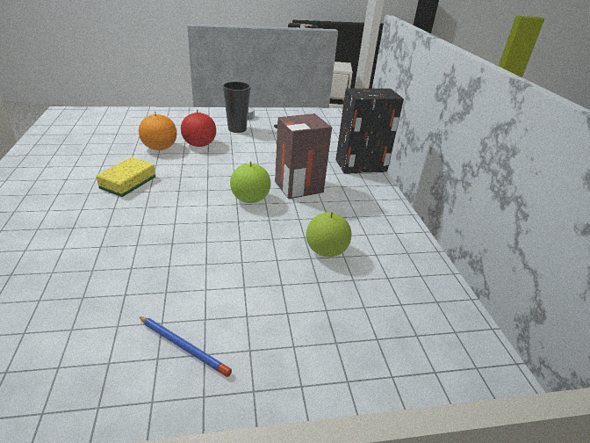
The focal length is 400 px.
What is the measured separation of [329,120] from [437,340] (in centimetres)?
74.5

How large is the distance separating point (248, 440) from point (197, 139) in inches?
28.69

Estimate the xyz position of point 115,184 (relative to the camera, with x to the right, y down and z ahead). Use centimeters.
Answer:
(-32.8, -6.8, 73.1)

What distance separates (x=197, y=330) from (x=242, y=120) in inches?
24.64

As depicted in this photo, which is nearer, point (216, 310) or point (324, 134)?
point (216, 310)

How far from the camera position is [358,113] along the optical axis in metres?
0.80

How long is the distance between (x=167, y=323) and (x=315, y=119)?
1.457 feet

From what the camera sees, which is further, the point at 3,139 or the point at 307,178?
the point at 3,139

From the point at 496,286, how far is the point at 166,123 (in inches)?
28.43

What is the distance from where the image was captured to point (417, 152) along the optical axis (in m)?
0.95

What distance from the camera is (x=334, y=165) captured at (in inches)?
35.66

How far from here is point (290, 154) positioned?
72.8 centimetres

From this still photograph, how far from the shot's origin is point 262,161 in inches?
35.41

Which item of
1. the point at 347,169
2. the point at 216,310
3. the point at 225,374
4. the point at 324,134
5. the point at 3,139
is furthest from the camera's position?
the point at 3,139

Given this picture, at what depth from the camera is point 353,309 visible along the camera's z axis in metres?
0.56

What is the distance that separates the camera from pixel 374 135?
0.84 m

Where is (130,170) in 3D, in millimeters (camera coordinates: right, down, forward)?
(-315, -97, 766)

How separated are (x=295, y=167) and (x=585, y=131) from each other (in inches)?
16.92

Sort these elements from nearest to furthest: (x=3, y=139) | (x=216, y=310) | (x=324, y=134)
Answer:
(x=216, y=310), (x=324, y=134), (x=3, y=139)

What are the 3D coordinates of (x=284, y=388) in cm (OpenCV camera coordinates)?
(-1.1, 18.8, 45.3)

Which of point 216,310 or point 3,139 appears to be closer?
point 216,310

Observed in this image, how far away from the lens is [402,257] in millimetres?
657

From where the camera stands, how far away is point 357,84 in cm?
254.7
